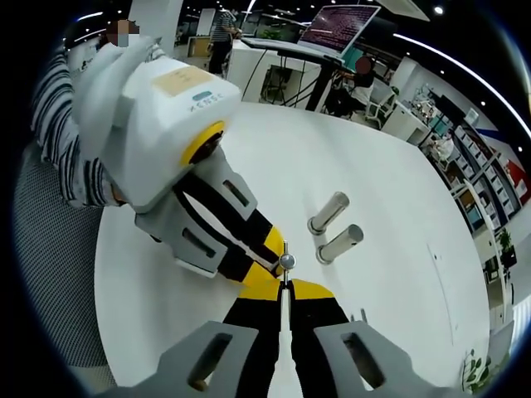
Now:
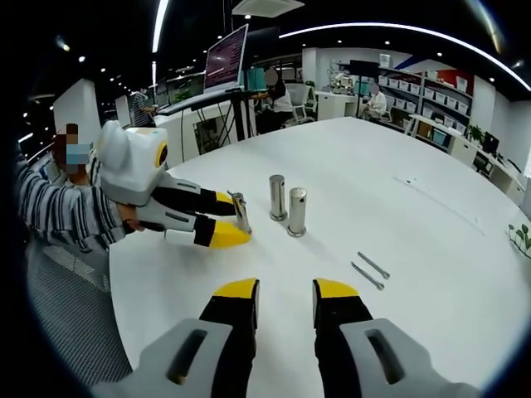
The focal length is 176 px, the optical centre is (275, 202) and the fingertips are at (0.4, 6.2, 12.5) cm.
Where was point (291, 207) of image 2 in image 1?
[338, 240]
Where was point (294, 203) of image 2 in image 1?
[344, 241]
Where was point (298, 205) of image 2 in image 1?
[346, 244]
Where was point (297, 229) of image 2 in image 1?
[327, 257]
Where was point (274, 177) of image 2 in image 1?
[340, 197]
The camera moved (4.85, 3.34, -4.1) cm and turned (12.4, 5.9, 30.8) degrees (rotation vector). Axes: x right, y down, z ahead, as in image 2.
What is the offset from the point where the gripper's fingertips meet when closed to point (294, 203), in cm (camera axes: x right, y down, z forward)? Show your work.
Same point in image 1: (344, 241)
Lens distortion: too large to triangulate
Estimated depth ≈ 19.9 cm
Right of the camera = (x − centre x) × depth / focal length = (294 − 275) × 19.9 / 176 = 2.1 cm
Down from the camera = (y − centre y) × depth / focal length = (203 − 202) × 19.9 / 176 = 0.1 cm
Offset = (right, down, depth) − fingertips = (2.1, 0.1, 19.9) − (0.4, 6.2, 12.5) = (1.7, -6.1, 7.4) cm
Would the fingertips close on that exact spot? no
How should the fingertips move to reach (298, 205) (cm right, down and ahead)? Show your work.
Same point in image 1: (346, 244)
Lens distortion: too large to triangulate
Estimated depth ≈ 19.9 cm
Right of the camera = (x − centre x) × depth / focal length = (298 − 275) × 19.9 / 176 = 2.6 cm
Down from the camera = (y − centre y) × depth / focal length = (205 − 202) × 19.9 / 176 = 0.3 cm
Offset = (right, down, depth) − fingertips = (2.6, 0.3, 19.9) − (0.4, 6.2, 12.5) = (2.2, -5.9, 7.4) cm
Would the fingertips close on that exact spot? no
